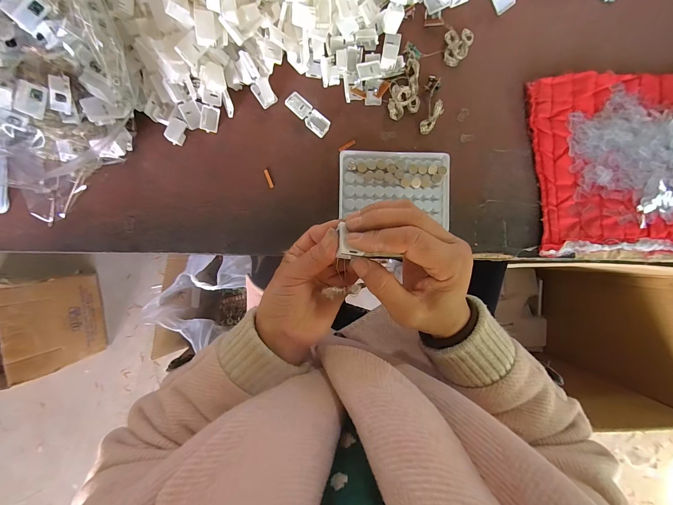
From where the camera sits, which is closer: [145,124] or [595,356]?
[145,124]

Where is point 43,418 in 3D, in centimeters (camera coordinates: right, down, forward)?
(-102.4, 58.0, 101.4)

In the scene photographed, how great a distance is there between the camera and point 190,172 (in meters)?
0.34

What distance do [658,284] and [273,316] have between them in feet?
2.88

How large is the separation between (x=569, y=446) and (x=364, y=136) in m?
0.37

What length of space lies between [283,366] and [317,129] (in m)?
0.26

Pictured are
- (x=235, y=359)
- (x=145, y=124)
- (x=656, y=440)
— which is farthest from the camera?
(x=656, y=440)

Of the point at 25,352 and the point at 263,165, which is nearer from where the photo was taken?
the point at 263,165

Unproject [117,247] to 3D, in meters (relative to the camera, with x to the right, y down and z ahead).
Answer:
(-0.250, -0.006, 0.331)

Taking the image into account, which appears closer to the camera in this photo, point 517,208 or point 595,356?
point 517,208

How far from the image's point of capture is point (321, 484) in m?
0.18

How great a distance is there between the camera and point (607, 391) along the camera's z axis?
77.5 centimetres

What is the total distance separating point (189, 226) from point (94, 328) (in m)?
0.93

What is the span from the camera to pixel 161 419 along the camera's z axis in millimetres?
270

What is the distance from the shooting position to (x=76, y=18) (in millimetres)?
238

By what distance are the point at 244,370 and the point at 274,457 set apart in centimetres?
8.4

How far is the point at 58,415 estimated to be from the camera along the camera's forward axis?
102.6cm

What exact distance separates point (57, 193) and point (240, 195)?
0.625 feet

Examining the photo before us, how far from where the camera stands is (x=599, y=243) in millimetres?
350

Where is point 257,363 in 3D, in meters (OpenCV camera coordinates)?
(-0.069, 0.097, 0.253)

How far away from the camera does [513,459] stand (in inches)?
7.12

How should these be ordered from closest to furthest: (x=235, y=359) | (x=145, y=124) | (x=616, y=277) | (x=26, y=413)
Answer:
(x=235, y=359) < (x=145, y=124) < (x=616, y=277) < (x=26, y=413)

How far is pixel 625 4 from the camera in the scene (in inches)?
14.23
